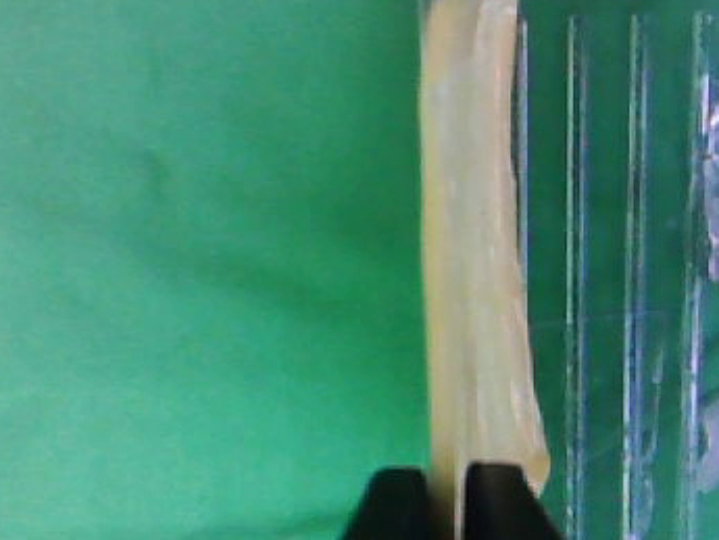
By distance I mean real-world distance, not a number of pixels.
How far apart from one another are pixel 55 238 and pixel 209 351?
0.03 meters

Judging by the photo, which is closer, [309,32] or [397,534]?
[397,534]

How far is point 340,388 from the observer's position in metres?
0.19

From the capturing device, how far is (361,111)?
0.592 feet

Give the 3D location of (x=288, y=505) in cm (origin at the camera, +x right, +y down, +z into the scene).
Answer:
(-1.4, 4.5, 20.0)

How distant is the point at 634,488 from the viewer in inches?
7.75

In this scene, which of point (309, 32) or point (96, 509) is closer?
point (309, 32)

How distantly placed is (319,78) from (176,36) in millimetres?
25

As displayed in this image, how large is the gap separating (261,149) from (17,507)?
0.08 metres

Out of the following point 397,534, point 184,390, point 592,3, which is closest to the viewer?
point 397,534

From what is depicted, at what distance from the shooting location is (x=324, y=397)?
194 mm

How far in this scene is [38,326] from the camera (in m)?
0.19

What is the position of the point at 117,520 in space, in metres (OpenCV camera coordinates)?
(-0.046, 0.048, 0.201)

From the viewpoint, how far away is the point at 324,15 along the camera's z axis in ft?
0.58

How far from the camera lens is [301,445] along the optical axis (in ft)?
0.65

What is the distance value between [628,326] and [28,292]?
109 millimetres

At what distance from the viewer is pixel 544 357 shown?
190 millimetres

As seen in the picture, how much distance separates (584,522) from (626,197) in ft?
0.21

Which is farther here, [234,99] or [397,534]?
[234,99]

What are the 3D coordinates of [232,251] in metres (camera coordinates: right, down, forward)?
(-0.023, -0.003, 0.188)

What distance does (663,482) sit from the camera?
0.20m

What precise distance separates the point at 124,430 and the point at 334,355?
42 mm

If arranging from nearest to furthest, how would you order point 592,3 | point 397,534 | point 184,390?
point 397,534
point 592,3
point 184,390
